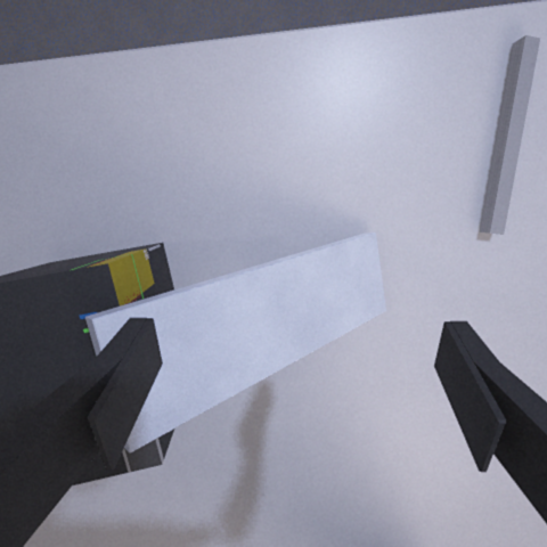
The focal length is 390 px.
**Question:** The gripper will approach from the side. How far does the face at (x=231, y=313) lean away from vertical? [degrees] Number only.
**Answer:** 53

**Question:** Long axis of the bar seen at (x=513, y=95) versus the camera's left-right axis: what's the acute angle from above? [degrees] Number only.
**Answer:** 84

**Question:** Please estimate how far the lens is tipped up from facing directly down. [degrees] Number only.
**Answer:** 10

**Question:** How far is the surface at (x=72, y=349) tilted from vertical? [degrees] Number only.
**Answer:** 90

